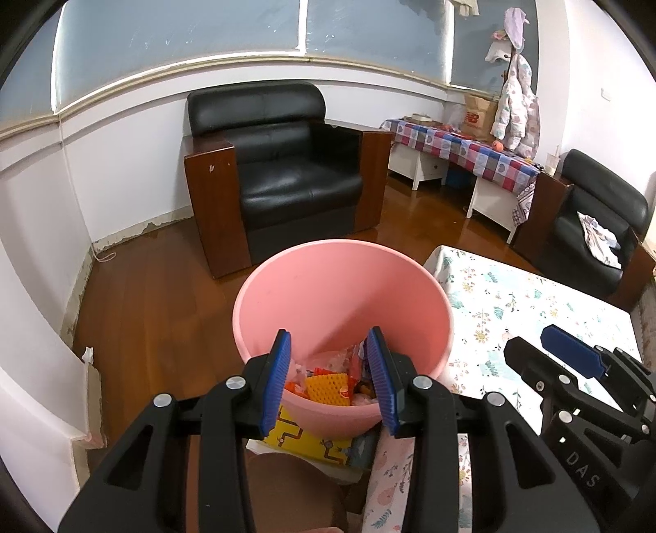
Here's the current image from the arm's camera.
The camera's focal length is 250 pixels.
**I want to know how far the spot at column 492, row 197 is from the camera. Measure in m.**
Roughly 1.36 m.

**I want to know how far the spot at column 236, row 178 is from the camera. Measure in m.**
Roughly 0.81 m.

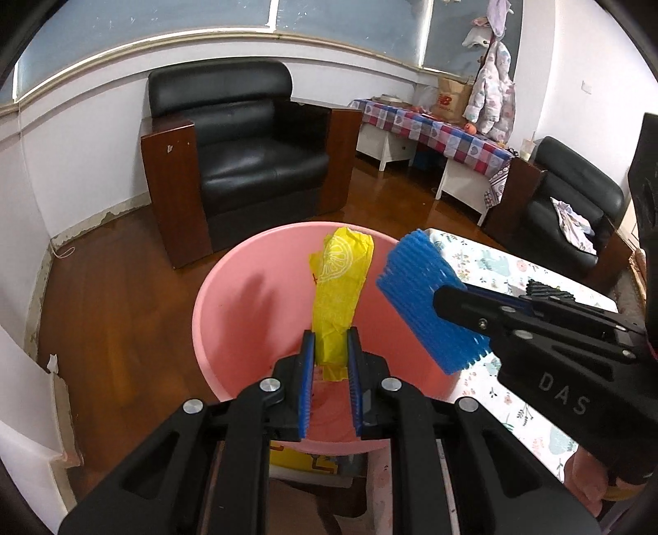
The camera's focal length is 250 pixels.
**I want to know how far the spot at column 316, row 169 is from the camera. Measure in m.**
Roughly 1.00 m.

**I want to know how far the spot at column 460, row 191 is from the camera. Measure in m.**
Roughly 1.48 m.

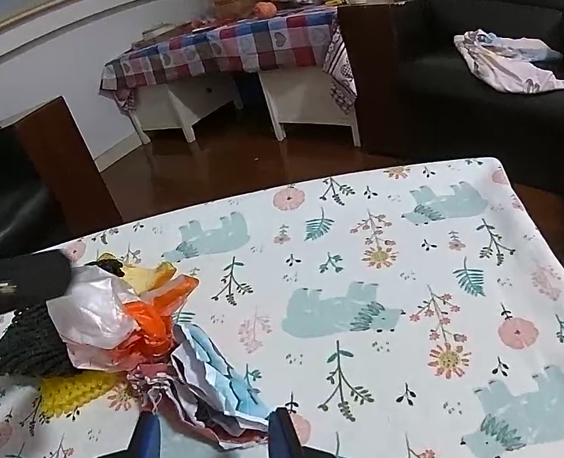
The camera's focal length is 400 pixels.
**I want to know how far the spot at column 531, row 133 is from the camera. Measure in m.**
Roughly 0.98 m.

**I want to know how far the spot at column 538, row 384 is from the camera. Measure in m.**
Roughly 0.15 m.

